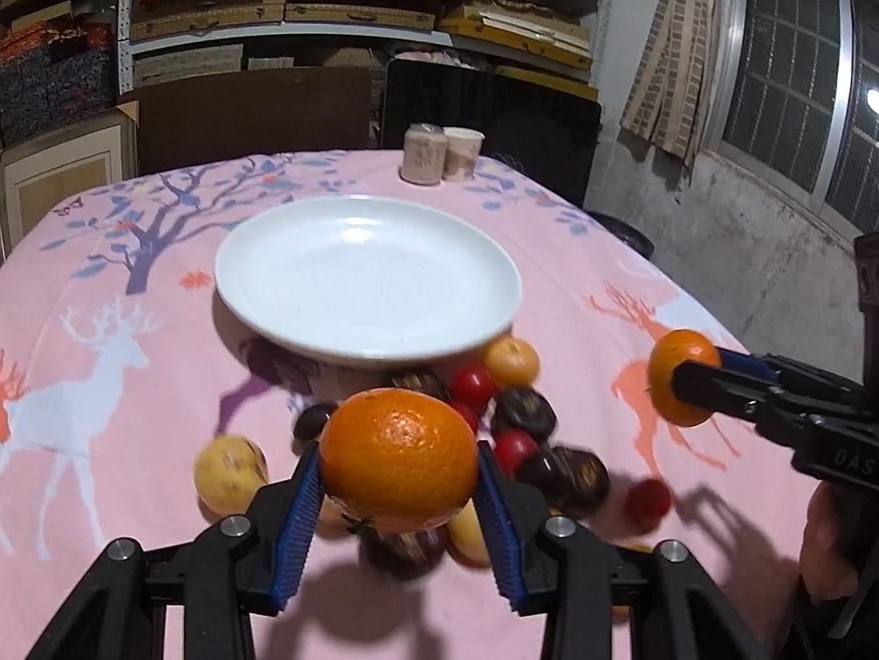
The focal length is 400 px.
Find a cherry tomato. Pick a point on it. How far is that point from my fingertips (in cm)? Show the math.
Where the fingertips would meet: at (395, 457), depth ≈ 13.1 cm
Cherry tomato: at (471, 387), depth ≈ 23.9 cm
Forward = object depth - fingertip depth = 23.9 - 13.1 = 10.8 cm
Right of the fingertips ≈ 4.7 cm
Down from the fingertips ≈ -1.5 cm
Total distance = √(forward² + right² + down²) = √(10.8² + 4.7² + (-1.5)²) = 11.9 cm
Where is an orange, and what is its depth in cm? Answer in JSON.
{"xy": [396, 451], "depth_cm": 9.4}
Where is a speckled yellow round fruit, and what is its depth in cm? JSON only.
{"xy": [229, 465], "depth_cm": 16.6}
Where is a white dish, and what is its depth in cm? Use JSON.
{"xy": [354, 280], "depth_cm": 33.7}
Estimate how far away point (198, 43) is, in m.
0.891
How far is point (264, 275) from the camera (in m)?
0.321
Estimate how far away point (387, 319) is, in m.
0.302
